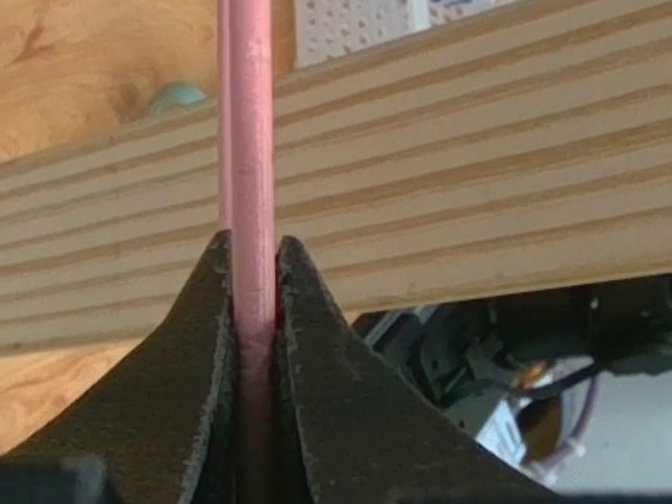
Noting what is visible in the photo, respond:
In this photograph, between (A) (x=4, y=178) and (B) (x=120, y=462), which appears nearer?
(B) (x=120, y=462)

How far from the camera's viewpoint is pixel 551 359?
683 millimetres

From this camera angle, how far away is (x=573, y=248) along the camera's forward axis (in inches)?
6.89

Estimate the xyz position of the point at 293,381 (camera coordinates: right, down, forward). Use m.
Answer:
(-0.004, 0.011, 0.097)

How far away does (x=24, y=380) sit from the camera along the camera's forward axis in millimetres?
429

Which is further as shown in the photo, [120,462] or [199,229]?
[199,229]

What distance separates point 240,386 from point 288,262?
0.041 metres

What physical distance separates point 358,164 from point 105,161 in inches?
2.74

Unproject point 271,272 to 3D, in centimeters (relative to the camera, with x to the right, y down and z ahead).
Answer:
(-0.8, 0.2, 12.8)

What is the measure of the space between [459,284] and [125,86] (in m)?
0.330

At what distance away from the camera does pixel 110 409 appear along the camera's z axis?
0.091m

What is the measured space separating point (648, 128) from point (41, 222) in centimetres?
14.5

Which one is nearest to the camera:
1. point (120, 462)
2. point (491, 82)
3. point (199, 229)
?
point (120, 462)

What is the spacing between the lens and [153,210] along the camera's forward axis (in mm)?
232

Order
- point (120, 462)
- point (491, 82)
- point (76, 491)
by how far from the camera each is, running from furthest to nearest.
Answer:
point (491, 82) > point (120, 462) > point (76, 491)

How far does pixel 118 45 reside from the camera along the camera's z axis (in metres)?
0.486

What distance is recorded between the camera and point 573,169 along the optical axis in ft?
0.573

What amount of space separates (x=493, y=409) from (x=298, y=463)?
2.027 ft

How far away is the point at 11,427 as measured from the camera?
1.378 ft

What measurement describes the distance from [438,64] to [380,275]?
3.8 centimetres

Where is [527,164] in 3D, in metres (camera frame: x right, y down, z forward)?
(0.030, -0.014, 0.180)

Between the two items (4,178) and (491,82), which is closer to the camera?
(491,82)

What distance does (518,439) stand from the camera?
2.351 ft
